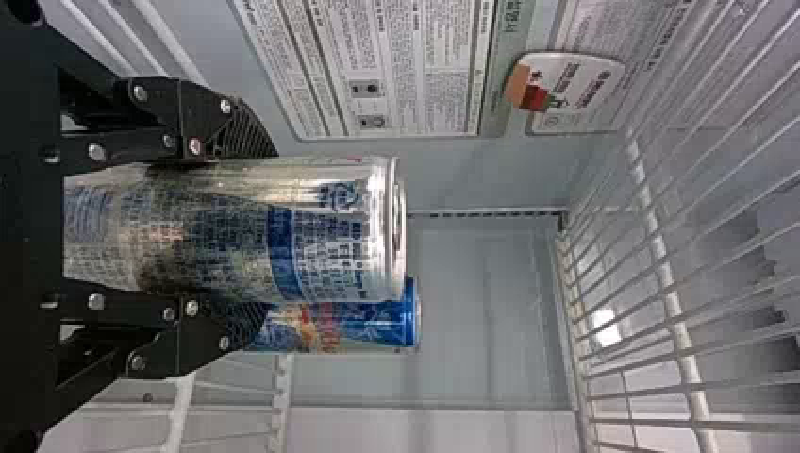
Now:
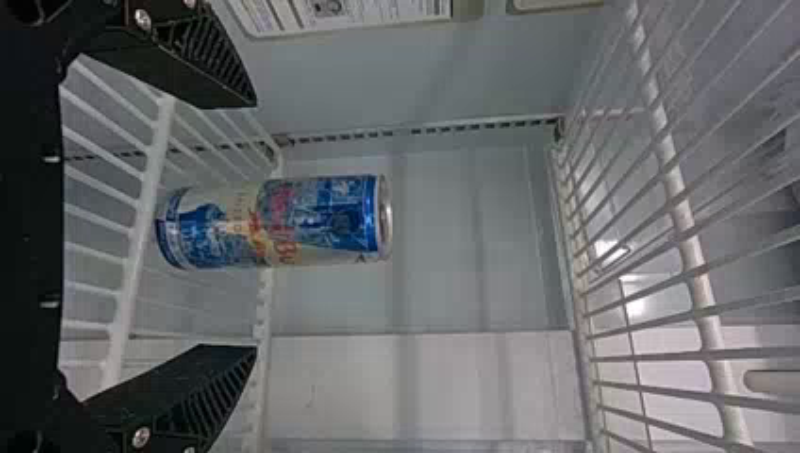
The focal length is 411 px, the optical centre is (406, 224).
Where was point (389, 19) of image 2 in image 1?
[425, 133]
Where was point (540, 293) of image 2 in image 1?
[545, 372]
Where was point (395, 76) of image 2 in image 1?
[422, 173]
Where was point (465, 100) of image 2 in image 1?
[481, 194]
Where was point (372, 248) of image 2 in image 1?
[408, 343]
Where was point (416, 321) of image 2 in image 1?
[428, 395]
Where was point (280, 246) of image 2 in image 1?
[325, 338]
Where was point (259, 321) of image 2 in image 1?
[280, 391]
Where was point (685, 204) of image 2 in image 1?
[683, 327]
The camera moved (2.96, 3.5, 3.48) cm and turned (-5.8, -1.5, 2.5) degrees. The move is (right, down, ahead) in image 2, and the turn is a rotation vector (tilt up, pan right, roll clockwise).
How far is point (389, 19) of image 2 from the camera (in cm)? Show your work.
Match in image 1: (425, 133)
Lens distortion: small
Corrected for the turn = (425, 133) rotated by (5.8, 1.5, -2.5) degrees = (431, 87)
Shift in y = 87 − 19 = 68 px
Pixels from centre = 87 − 224 = -137 px
Depth = (focal length × move down − pixels from centre × move ahead) ÷ shift = (411 × 3.5 − (-137) × 3.48) ÷ 68 = (1438.5 − (-476.76)) ÷ 68 = 1915.26 ÷ 68 = 28.2 cm
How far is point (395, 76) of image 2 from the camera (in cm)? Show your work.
Match in image 1: (422, 173)
Lens distortion: small
Corrected for the turn = (422, 173) rotated by (5.8, 1.5, -2.5) degrees = (430, 129)
Shift in y = 129 − 76 = 53 px
Pixels from centre = 129 − 224 = -95 px
Depth = (focal length × move down − pixels from centre × move ahead) ÷ shift = (411 × 3.5 − (-95) × 3.48) ÷ 53 = (1438.5 − (-330.6)) ÷ 53 = 1769.1 ÷ 53 = 33.4 cm
